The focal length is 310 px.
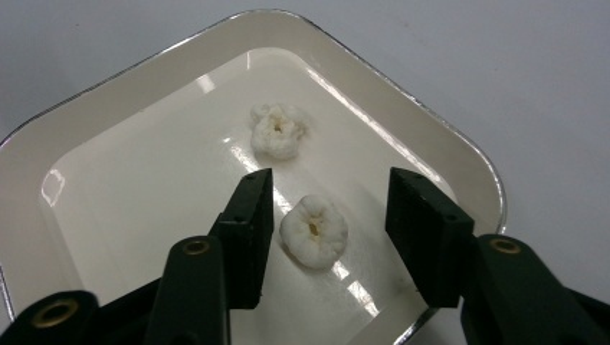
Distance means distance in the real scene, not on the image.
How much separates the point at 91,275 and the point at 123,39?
0.448 ft

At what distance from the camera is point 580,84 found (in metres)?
0.15

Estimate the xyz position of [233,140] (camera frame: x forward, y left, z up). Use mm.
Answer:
(137, 31, 14)

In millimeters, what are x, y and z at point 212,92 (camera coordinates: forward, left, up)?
(152, 45, 39)

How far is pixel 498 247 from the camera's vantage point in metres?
0.06

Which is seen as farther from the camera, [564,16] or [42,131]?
[564,16]

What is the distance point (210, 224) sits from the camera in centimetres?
11.8

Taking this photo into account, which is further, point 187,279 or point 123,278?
point 123,278

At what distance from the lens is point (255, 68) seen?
0.523 ft

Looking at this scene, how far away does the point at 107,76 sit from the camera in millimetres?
165

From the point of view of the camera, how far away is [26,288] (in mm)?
101

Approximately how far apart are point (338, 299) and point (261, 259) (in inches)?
1.52

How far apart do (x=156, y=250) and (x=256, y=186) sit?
5.7 centimetres

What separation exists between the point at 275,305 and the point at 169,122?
3.75 inches

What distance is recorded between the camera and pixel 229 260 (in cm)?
6.9

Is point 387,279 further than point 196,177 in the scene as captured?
No

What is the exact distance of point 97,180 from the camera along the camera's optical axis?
0.431ft

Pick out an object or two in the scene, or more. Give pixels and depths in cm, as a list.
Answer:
- tray (461,154): 11.3 cm
